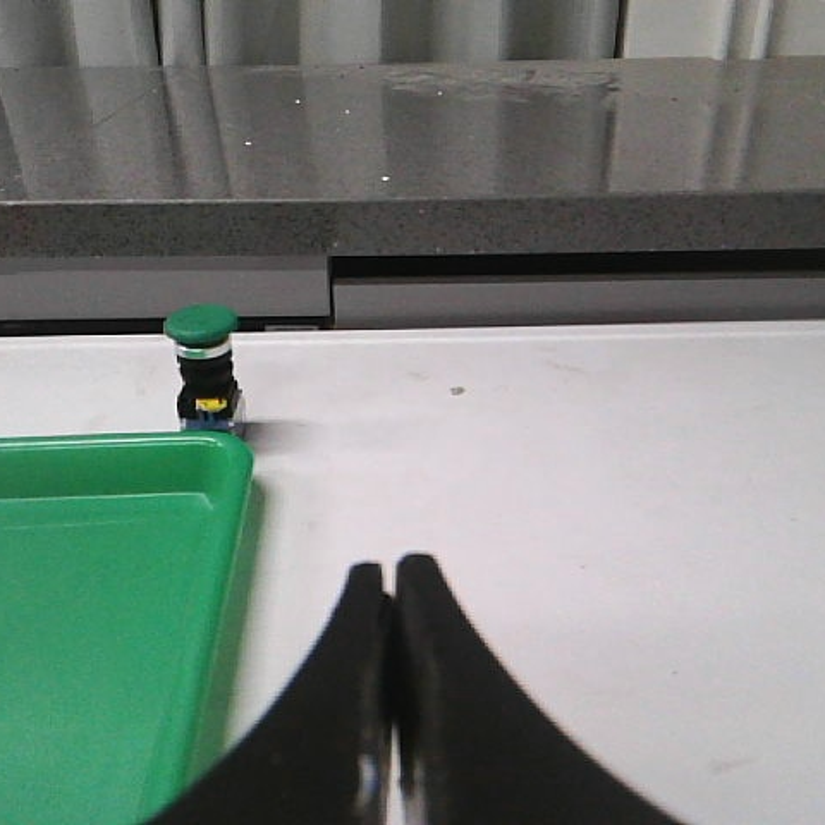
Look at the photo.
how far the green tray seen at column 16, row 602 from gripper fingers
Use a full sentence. The gap from the gripper tips to the green tray seen at column 16, row 602 is around 29.9 cm.
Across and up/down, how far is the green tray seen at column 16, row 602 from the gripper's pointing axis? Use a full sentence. The alignment correction needed for the green tray seen at column 16, row 602 in the tool frame is 16.2 cm to the left and 13.9 cm down.
